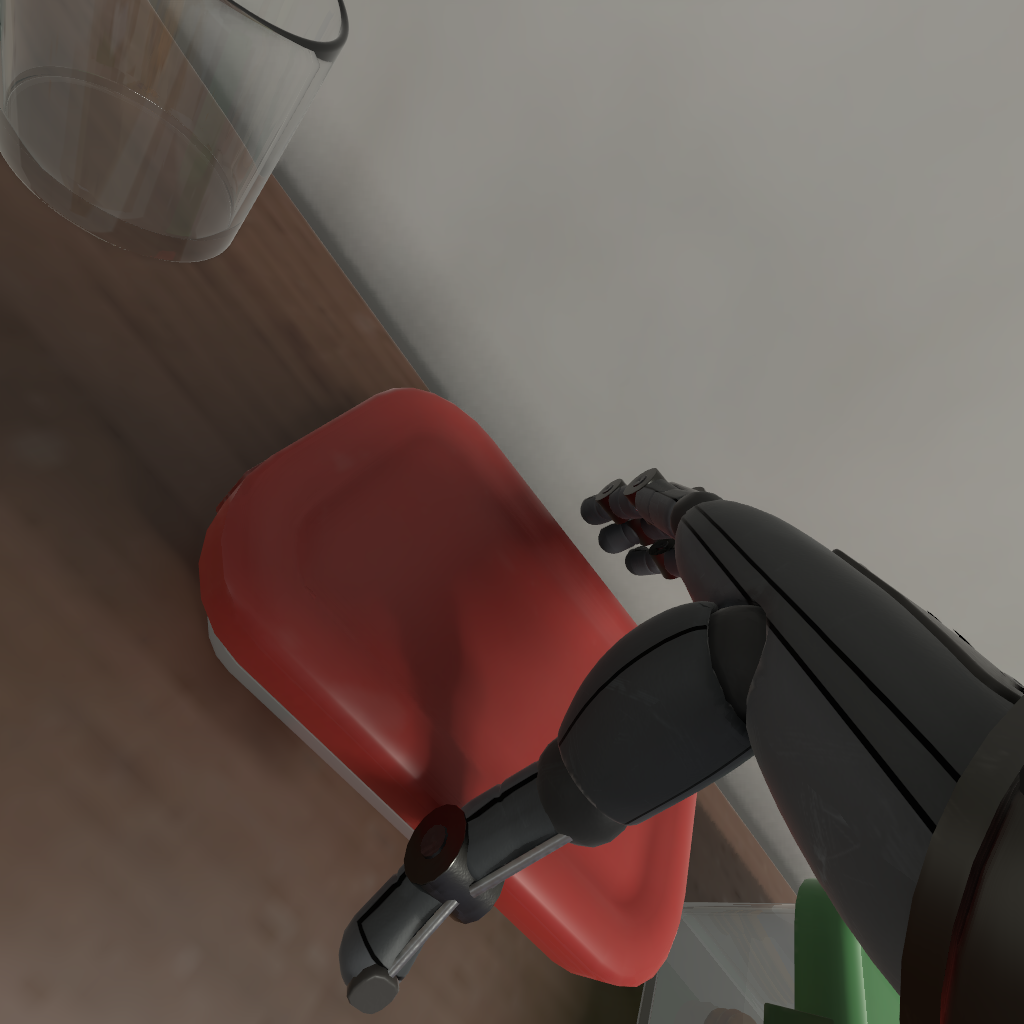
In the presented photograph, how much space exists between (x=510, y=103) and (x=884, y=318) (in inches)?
6.31

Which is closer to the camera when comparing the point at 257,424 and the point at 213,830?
the point at 213,830

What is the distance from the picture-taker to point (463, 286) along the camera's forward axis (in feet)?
0.772

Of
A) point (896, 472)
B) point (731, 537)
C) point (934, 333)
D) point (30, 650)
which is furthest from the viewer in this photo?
point (896, 472)

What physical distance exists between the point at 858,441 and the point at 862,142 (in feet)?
0.329

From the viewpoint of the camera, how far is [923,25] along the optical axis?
13.8cm

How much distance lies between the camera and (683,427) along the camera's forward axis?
222 mm

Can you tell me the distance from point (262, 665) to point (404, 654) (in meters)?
0.030

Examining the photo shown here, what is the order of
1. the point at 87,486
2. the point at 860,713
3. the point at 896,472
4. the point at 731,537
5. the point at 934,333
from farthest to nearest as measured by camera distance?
the point at 896,472 → the point at 934,333 → the point at 87,486 → the point at 731,537 → the point at 860,713

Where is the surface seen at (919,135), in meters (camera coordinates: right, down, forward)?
(0.123, -0.113, 0.148)

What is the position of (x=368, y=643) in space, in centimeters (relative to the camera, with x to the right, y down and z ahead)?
(-3.2, 2.9, 11.0)

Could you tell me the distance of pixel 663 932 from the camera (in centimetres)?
13.4

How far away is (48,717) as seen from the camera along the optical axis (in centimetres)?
11.6

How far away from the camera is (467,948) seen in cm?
16.3

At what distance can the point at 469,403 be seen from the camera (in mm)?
266

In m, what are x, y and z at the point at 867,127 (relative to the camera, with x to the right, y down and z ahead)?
(0.110, -0.119, 0.152)

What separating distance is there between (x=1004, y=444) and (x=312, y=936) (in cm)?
27.2

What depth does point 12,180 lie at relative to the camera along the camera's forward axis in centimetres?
15.4

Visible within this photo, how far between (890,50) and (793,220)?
4.5 cm

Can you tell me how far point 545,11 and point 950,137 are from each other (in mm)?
137

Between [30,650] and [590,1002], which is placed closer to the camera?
[30,650]

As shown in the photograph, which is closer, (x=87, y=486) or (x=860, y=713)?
(x=860, y=713)

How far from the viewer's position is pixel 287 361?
201 millimetres
